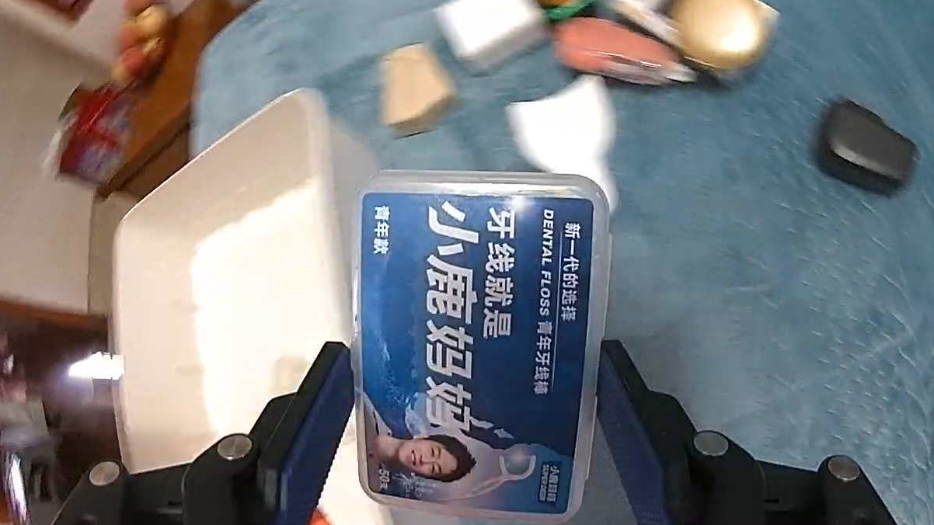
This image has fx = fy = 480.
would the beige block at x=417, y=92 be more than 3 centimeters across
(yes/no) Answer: Yes
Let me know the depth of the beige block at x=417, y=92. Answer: 0.307 meters
